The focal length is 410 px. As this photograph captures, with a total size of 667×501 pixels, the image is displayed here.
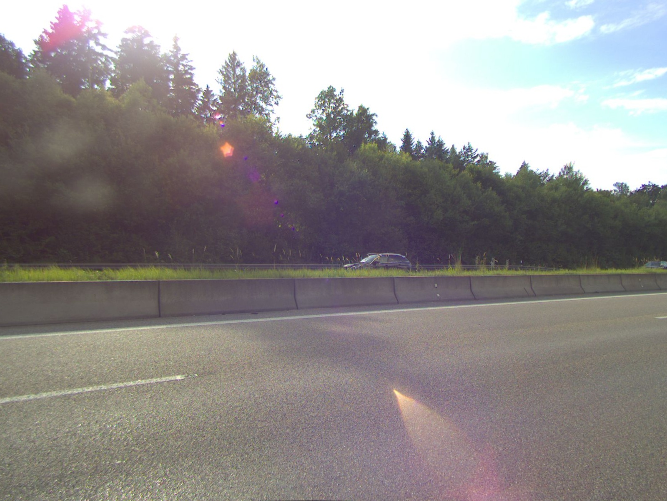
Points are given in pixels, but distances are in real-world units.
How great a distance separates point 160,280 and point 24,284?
2595 mm

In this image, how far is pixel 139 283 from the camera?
355 inches

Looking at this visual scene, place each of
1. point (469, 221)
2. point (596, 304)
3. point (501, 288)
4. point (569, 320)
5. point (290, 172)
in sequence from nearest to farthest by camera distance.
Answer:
point (569, 320) → point (596, 304) → point (501, 288) → point (290, 172) → point (469, 221)

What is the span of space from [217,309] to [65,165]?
22.7m

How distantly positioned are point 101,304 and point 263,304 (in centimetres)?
369

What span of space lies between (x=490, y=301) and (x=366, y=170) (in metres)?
28.1

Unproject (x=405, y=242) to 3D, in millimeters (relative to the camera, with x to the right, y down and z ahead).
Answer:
(7432, -770, 42978)

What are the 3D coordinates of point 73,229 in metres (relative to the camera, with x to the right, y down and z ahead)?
(-17.47, -1.35, 26.63)

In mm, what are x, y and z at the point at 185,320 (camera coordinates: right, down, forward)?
(-3085, 1407, 8374)

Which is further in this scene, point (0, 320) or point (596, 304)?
point (596, 304)

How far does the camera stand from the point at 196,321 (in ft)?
27.0

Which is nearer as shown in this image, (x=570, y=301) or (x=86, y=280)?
(x=86, y=280)

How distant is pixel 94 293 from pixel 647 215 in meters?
76.0

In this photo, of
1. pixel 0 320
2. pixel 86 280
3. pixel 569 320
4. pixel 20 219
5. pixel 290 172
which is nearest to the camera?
pixel 0 320

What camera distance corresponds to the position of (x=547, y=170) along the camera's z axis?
74.6m

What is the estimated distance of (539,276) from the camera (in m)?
17.2

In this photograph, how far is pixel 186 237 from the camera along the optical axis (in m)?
30.8

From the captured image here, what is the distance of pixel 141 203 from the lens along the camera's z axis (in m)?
28.2

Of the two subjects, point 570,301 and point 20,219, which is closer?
point 570,301

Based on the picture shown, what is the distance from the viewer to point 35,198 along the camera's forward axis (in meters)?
29.8

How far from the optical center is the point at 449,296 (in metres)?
14.1

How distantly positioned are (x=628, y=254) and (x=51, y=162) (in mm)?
76832

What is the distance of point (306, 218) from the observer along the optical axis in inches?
1469
